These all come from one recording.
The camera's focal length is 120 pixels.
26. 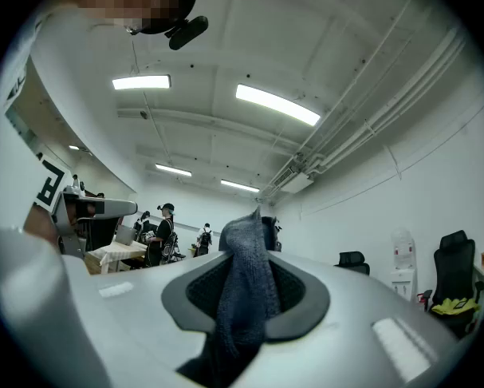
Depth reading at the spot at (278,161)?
3.3 meters.
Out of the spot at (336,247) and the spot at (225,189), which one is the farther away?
The spot at (225,189).
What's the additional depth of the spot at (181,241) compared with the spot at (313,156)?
1.6 meters.
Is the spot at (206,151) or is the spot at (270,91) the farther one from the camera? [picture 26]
The spot at (206,151).
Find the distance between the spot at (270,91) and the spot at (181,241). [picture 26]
5.0 meters.
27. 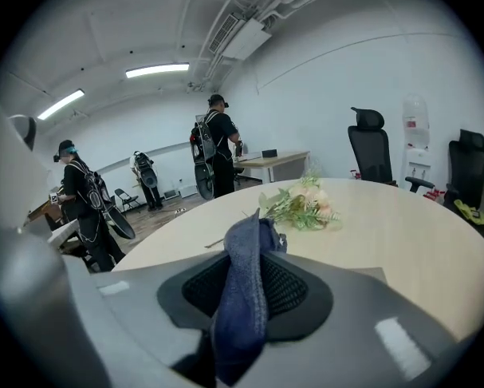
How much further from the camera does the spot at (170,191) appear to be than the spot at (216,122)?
2.1 meters.
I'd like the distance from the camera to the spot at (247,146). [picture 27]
3.1 meters.
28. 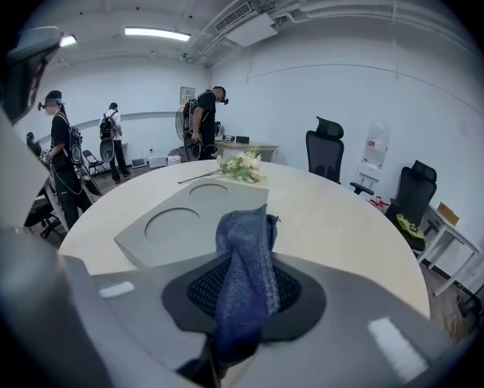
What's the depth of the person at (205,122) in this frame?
1.4 meters.
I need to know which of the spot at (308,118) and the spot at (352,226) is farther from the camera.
The spot at (308,118).
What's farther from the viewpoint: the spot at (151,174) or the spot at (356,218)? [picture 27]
The spot at (151,174).
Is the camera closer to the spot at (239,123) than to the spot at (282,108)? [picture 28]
No.
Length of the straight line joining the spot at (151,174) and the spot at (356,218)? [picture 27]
3.0 meters.
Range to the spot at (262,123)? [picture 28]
2.2 meters.
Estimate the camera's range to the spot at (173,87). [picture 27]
2.4 meters.
